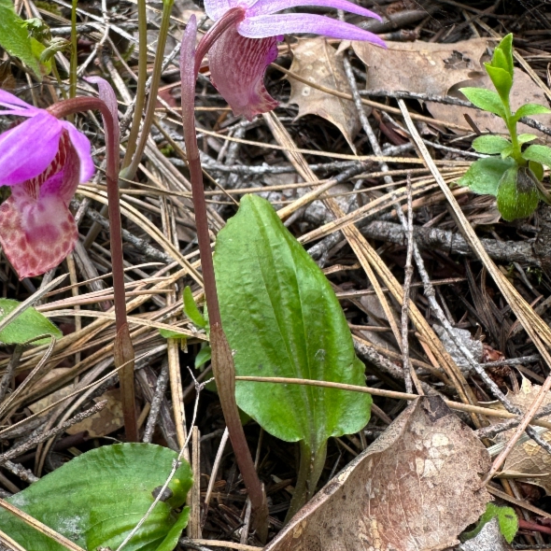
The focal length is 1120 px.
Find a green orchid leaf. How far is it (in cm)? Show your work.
Location: (286, 332)
Opposite edges: (241, 201), (324, 447)
Size in pixels = sqrt((324 - 241)^2 + (447 - 201)^2) = 260 px
True size: about 5.7 cm
Depth = focal length * true size / size in pixels = 1120 * 5.7 / 260 = 24.6 cm
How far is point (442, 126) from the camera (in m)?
0.30
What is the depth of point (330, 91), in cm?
30.4
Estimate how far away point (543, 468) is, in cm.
22.8
